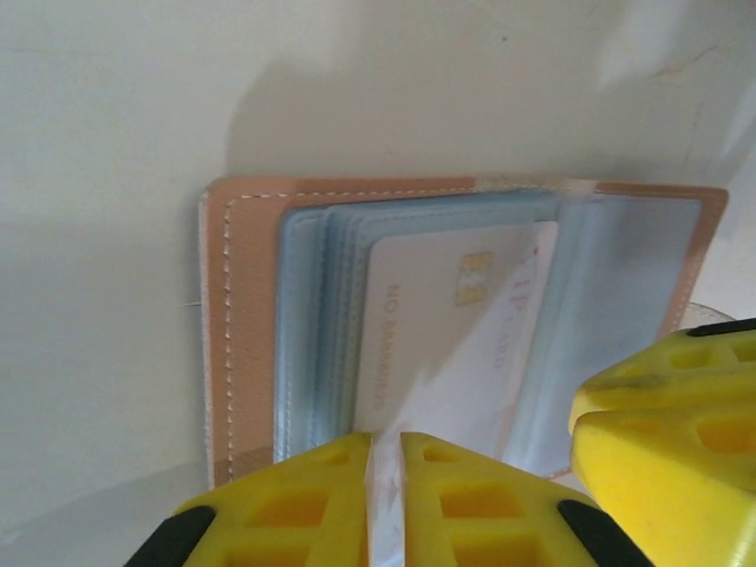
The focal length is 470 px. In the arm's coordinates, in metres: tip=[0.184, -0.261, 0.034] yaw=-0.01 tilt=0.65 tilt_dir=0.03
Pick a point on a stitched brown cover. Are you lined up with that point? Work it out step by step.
Stitched brown cover: at (242, 207)
Where the gripper would land if lowered vertically: (377, 447)
Offset right in the picture ≈ -0.018 m
Offset up in the picture ≈ 0.051 m
Picture right, in the arm's axes = (cos(yaw), sin(yaw)) = (cos(-0.01), sin(-0.01)) = (1.000, -0.010)
Picture up, in the arm's axes = (-sin(yaw), cos(yaw)) = (0.010, 1.000)
Move = offset right × picture right + offset up × picture up = -0.018 × (1.000, -0.010) + 0.051 × (0.010, 1.000) = (-0.017, 0.051) m
Goal = tip + move = (0.184, -0.261) + (-0.017, 0.051) = (0.167, -0.210) m
Length of the move = √((-0.017)² + 0.051²) = 0.054 m
Lined up (within 0.02 m)? 0.054 ≥ 0.02, so no
